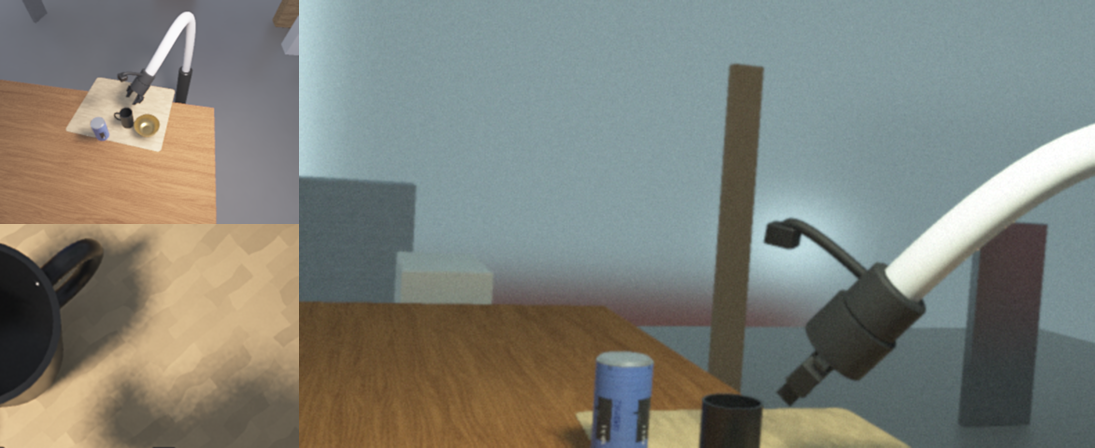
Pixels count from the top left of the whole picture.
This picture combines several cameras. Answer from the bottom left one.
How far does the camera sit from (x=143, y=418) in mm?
264

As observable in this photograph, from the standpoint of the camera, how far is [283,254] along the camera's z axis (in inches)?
11.70

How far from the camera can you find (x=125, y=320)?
0.271 metres

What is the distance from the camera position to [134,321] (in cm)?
27.2

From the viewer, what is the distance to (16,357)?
25.1 centimetres

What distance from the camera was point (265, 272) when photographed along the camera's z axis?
0.961 ft

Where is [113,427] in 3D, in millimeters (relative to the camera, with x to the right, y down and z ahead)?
(-22, 55, 259)

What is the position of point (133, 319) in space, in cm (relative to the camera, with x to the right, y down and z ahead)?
(-1.0, -1.0, 27.2)

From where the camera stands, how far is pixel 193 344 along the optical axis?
0.907 feet

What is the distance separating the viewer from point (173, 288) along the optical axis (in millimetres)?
280

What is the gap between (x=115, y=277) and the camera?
274 millimetres
